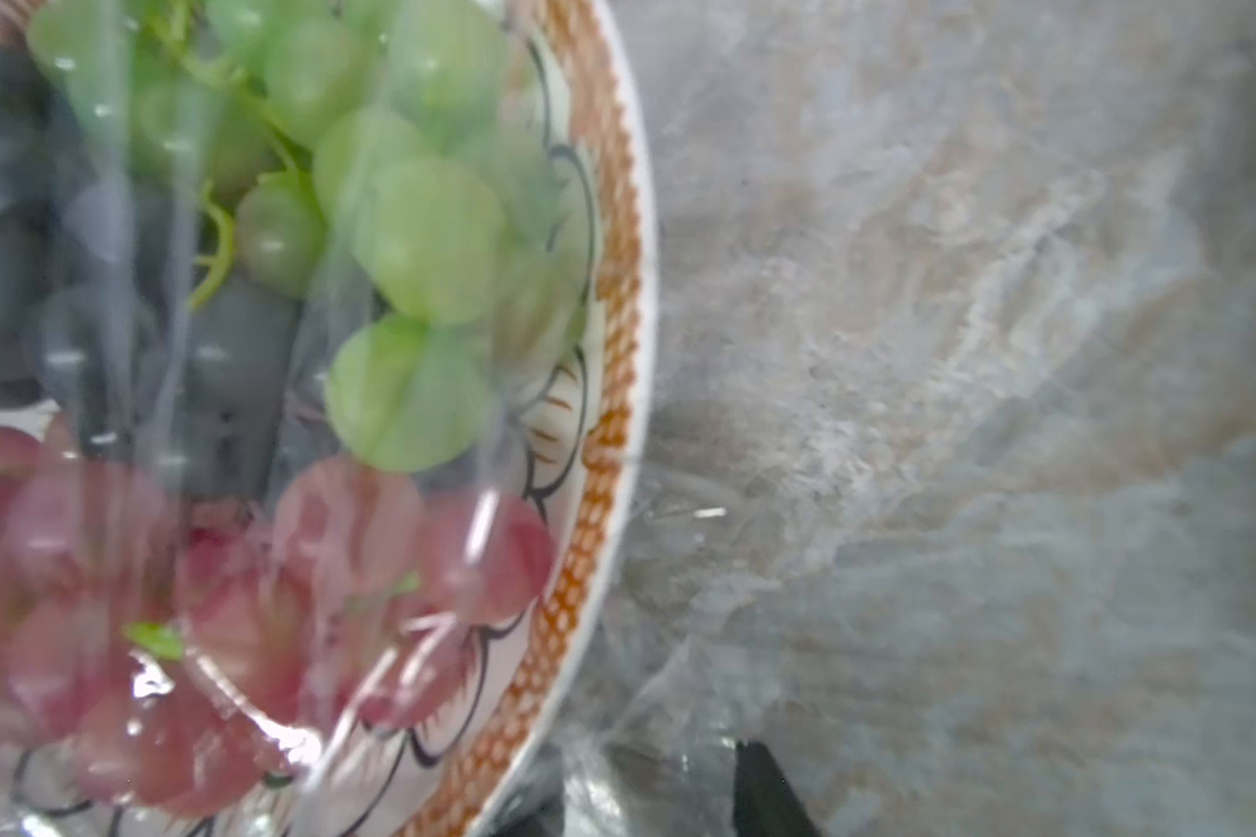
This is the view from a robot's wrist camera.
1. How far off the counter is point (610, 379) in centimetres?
2.7 cm
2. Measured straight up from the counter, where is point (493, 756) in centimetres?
3.1 cm
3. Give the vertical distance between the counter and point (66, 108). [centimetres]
4.4 cm
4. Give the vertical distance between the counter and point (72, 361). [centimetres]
4.5 cm
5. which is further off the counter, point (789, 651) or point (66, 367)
point (66, 367)
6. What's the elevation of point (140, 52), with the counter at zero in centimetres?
4.2 cm
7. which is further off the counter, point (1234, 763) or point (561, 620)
point (561, 620)
